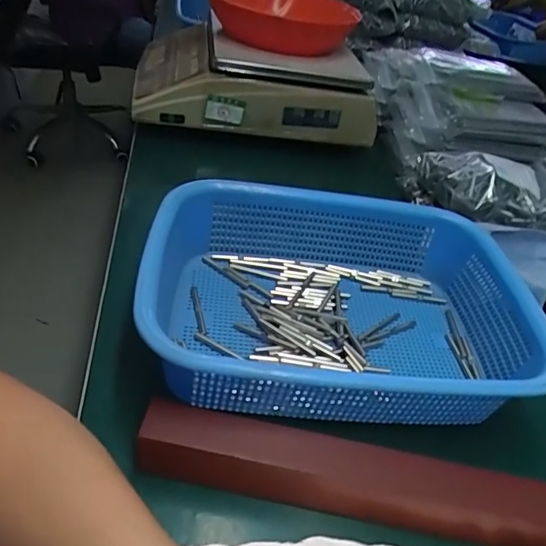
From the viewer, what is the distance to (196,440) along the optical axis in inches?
10.32

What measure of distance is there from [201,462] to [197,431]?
0.063 feet

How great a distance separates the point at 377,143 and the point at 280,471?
1.613 ft

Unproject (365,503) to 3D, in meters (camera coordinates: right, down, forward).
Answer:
(0.054, 0.135, 0.280)

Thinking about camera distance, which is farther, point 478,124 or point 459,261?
point 478,124

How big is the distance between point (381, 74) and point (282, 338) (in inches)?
18.54

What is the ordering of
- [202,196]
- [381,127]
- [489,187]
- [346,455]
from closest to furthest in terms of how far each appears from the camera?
[346,455], [202,196], [489,187], [381,127]

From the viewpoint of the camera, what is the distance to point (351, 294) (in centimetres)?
43.0

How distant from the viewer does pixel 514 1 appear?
55.39 inches

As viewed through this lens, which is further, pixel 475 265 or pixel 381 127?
pixel 381 127

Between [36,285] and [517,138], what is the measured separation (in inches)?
53.24

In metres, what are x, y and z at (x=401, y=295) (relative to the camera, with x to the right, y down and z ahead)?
(0.120, 0.021, 0.441)

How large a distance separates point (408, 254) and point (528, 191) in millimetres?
168

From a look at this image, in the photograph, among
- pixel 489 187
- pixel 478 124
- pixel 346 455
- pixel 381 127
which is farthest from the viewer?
pixel 381 127

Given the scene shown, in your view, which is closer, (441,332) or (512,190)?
(441,332)

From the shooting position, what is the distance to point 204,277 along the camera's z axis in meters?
0.42

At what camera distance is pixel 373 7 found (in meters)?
0.82

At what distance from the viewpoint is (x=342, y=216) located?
1.422 ft

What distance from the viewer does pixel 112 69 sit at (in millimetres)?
1387

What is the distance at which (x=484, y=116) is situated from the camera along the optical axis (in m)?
0.59

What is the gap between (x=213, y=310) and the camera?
1.295 ft

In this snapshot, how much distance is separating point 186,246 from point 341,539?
10.20 inches

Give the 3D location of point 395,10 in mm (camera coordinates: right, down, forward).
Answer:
(217, -467, 830)
